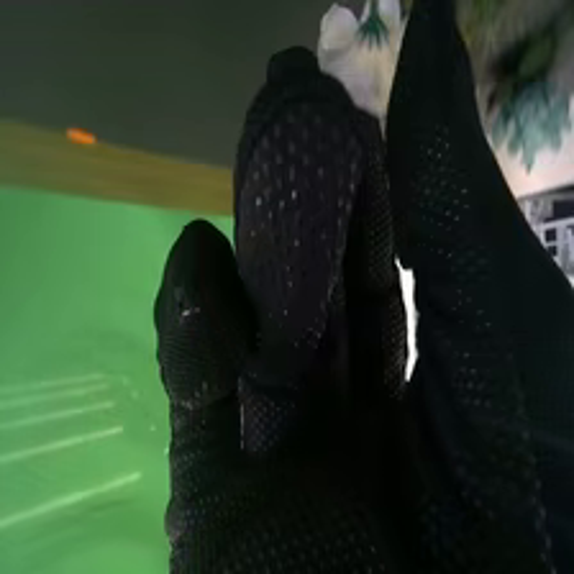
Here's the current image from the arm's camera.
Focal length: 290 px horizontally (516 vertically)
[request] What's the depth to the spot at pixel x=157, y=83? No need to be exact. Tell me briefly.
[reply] Approximately 19 cm.
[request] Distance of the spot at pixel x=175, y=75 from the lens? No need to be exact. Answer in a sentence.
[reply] I'd say 19 cm.
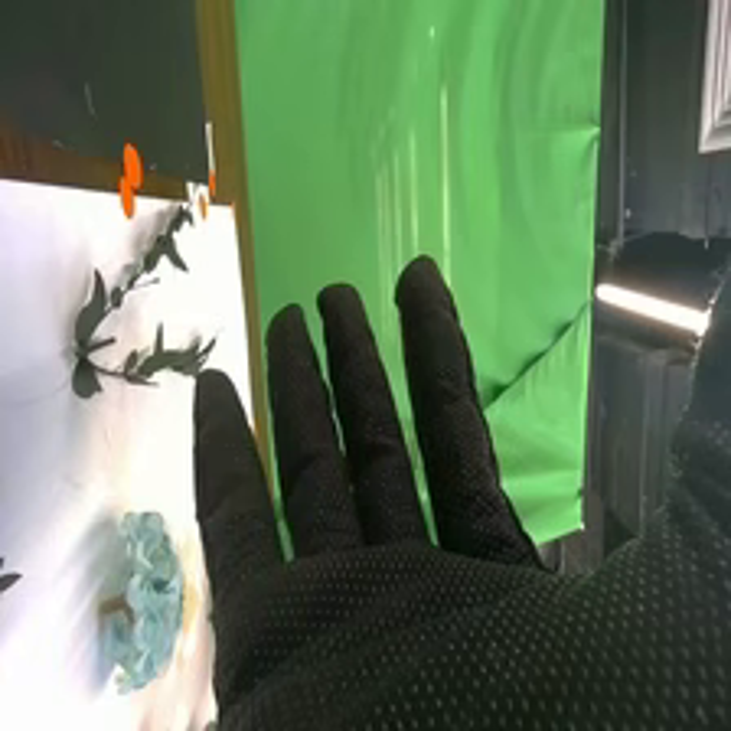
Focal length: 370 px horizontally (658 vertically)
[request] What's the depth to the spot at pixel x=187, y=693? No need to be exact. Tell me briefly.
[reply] Approximately 24 cm.
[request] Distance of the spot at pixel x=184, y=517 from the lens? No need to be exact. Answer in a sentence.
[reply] I'd say 24 cm.
